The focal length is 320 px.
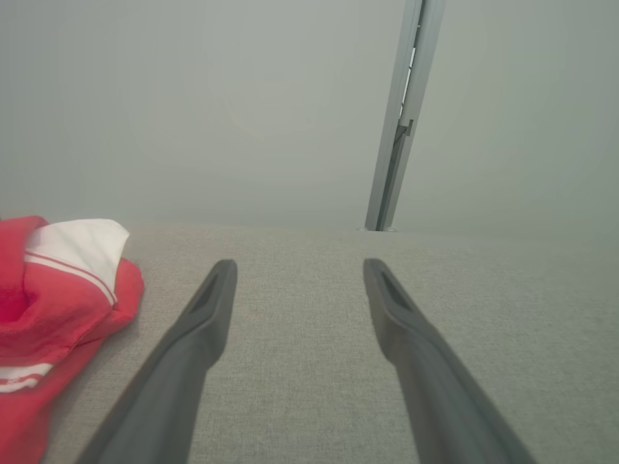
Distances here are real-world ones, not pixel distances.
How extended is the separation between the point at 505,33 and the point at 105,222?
2.509 ft

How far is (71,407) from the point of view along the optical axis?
201 millimetres

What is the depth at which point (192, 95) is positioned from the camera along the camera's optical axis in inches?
25.43

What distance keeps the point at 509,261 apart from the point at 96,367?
1.544ft

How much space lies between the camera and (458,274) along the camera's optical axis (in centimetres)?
38.3

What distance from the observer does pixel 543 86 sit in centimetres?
65.9

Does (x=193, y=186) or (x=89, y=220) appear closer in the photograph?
(x=89, y=220)

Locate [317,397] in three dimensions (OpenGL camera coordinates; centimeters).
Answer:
(0.5, -11.4, -22.2)

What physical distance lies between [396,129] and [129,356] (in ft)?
2.148

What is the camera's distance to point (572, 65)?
63.8 centimetres

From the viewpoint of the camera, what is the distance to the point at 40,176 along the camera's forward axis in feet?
2.367

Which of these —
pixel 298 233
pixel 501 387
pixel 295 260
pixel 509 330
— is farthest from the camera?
pixel 298 233

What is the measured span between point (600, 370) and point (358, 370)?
20.5 centimetres

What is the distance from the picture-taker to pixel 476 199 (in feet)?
2.564

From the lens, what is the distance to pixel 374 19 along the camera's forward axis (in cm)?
59.3

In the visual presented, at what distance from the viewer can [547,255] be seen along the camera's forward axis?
1.519 feet

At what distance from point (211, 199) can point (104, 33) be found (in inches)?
15.23

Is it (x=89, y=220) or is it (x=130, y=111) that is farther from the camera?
(x=130, y=111)

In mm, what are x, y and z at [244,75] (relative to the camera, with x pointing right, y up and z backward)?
(-131, 314, -630)

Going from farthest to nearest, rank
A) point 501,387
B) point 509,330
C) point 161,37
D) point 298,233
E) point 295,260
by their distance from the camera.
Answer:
point 161,37, point 298,233, point 295,260, point 509,330, point 501,387

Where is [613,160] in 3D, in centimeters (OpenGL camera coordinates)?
(71.1, 16.7, -73.0)

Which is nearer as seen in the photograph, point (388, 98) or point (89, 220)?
point (89, 220)

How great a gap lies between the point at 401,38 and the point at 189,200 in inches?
22.59
